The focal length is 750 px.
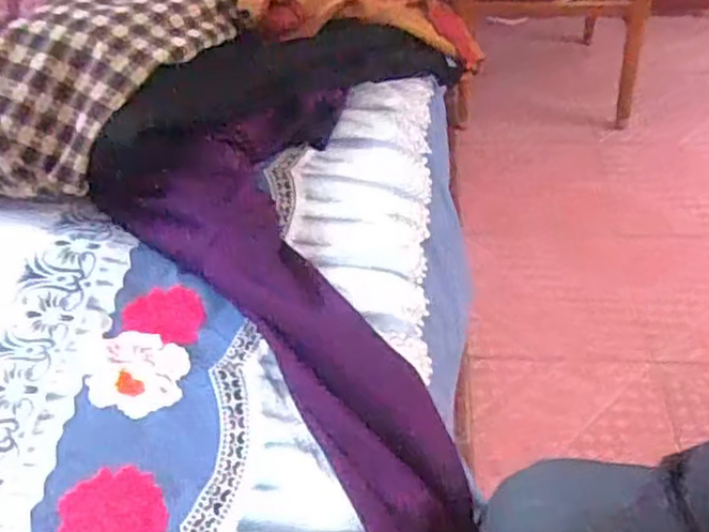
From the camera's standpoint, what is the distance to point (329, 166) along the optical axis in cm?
82.7

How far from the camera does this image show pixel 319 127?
871 mm

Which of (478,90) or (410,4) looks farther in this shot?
(478,90)

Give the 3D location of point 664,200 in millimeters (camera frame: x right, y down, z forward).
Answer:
(624, -132, 1499)

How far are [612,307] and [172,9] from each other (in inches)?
35.41

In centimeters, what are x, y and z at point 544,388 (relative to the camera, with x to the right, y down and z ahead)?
(30.1, 19.2, 119.1)

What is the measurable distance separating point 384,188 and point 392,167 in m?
0.045

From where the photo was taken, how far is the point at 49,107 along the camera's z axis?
685 mm

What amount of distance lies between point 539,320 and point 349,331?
2.431 feet

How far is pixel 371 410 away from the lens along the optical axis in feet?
1.969

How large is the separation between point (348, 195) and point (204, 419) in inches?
11.83

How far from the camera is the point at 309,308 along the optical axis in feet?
2.119

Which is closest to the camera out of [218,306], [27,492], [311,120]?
[27,492]

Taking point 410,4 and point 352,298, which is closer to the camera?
point 352,298

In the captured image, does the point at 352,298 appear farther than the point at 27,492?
Yes

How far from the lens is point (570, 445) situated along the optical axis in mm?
1149

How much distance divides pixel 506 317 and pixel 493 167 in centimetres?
40.7

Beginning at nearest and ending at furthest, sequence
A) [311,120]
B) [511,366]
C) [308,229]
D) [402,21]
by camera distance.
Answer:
[308,229]
[311,120]
[402,21]
[511,366]

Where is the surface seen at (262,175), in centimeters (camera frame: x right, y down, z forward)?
(-9.7, -9.6, 79.1)

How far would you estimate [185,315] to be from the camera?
0.677 m

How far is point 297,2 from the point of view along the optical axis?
884 millimetres

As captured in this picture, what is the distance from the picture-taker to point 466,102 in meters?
1.658

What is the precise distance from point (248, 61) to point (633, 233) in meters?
0.916
